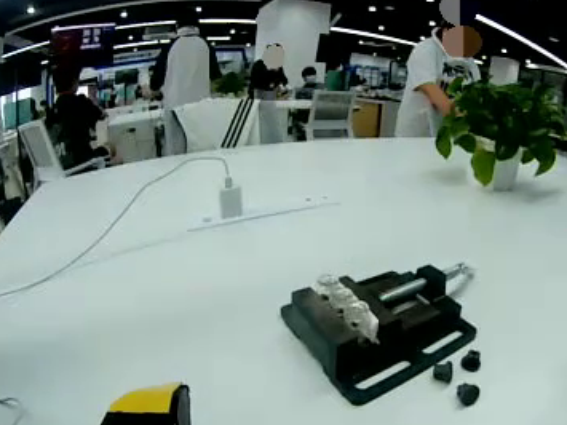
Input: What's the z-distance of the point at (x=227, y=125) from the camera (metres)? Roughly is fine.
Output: 1.20 meters
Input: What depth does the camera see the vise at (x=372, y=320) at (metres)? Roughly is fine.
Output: 0.24 meters
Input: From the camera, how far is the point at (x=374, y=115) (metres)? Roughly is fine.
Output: 4.58 meters
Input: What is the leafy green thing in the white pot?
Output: A potted plant
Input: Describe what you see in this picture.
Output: A black vise holding a clear, lumpy object sits on a white table with three small black pieces, a white charger and cable, and a potted plant, while several people are in the busy office behind.
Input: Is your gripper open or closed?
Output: I can't tell; too little of it is clearly in view
